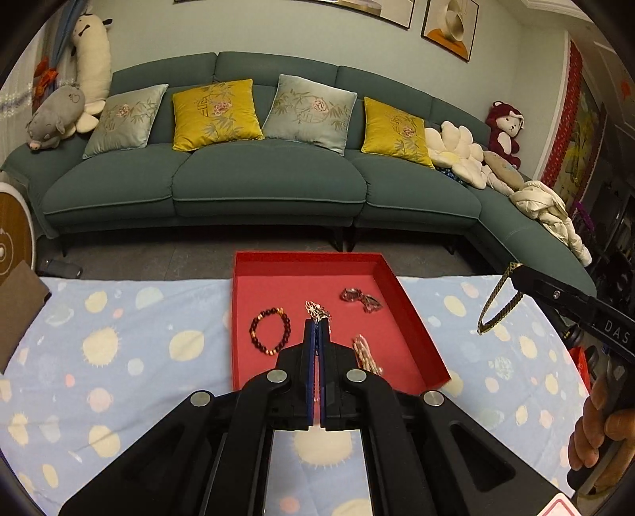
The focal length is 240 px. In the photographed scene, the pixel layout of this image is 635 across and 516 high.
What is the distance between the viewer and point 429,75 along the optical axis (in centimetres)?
121.6

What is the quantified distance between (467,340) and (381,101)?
142.7 cm

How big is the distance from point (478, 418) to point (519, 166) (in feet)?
7.29

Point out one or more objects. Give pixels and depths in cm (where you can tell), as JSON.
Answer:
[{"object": "small silver pendant", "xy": [316, 312]}, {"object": "silver watch", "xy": [361, 300], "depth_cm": 38.0}, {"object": "red tray", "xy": [412, 314], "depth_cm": 32.3}, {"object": "pearl bracelet", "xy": [367, 353]}, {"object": "green sofa", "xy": [258, 191], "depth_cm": 76.9}, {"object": "gold band", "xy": [496, 304]}]

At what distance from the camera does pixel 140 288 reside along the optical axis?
12.08 inches

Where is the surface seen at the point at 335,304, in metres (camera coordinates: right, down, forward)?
(0.026, 0.056, 0.370)

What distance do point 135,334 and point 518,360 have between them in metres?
0.63

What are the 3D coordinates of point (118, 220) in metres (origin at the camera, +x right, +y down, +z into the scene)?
(-0.761, -0.176, 0.691)

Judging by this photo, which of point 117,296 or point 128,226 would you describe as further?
point 128,226

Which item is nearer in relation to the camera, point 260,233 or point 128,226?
point 128,226

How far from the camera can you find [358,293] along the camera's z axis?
0.37m

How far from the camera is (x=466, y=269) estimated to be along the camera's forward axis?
4.061ft

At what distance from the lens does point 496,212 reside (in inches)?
39.16

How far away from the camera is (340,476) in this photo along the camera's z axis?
18.3cm

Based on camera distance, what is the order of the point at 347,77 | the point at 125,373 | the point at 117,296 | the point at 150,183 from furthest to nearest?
1. the point at 347,77
2. the point at 150,183
3. the point at 117,296
4. the point at 125,373

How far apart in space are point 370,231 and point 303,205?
59.6cm

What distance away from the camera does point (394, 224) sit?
102.0 cm

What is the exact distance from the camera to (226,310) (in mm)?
320
